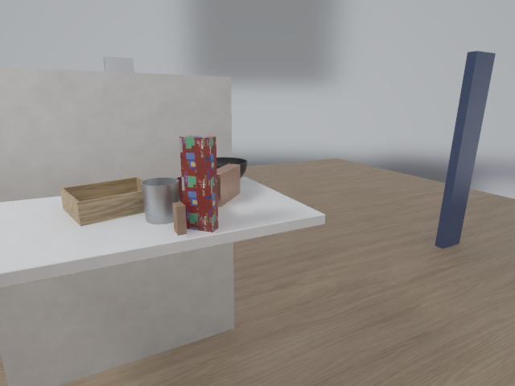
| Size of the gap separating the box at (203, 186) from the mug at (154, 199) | 4.4 cm |
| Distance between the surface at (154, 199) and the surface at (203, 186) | 13.8 cm |
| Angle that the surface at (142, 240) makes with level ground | 0° |
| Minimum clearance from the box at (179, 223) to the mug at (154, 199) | 5.1 cm |
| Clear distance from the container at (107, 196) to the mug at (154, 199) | 0.8 cm |
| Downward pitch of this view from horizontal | 16° |
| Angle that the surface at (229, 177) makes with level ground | 90° |
